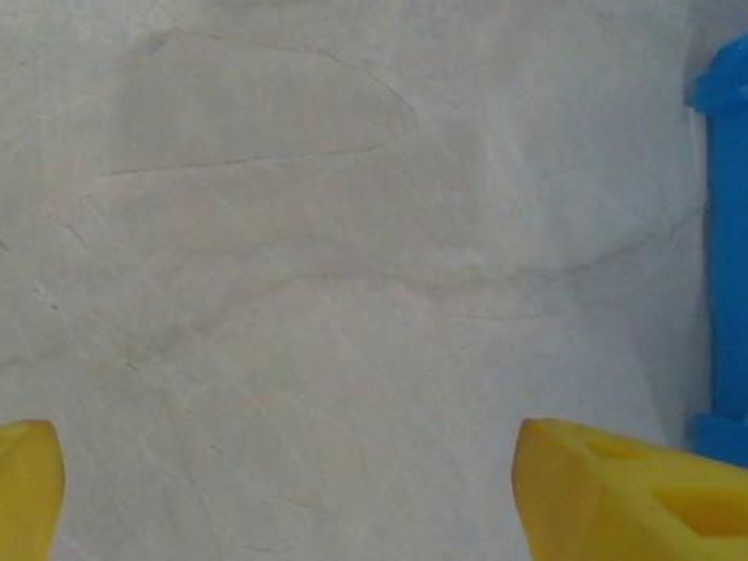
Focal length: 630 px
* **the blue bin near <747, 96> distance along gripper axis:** 17.4 centimeters.
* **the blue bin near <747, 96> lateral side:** Right.
